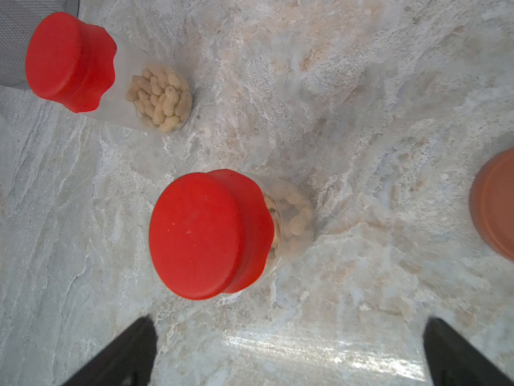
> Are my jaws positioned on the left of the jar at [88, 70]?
no
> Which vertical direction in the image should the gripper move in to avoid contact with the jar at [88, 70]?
down
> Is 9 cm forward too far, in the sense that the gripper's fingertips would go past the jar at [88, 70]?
no
